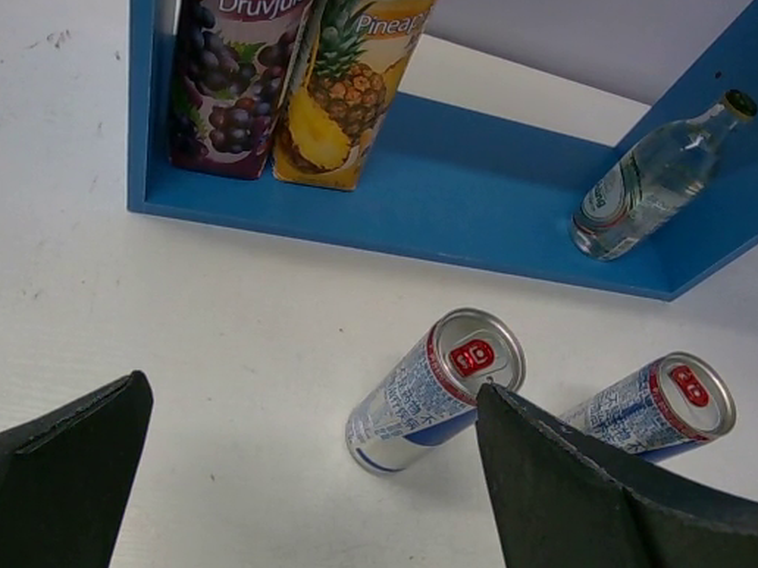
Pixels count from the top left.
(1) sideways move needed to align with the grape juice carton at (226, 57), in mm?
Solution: left 63
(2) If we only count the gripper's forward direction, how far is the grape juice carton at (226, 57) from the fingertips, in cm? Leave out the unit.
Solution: 26.6
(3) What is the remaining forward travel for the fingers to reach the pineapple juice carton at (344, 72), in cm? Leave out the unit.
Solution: 28.4
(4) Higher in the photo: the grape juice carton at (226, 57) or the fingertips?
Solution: the grape juice carton at (226, 57)
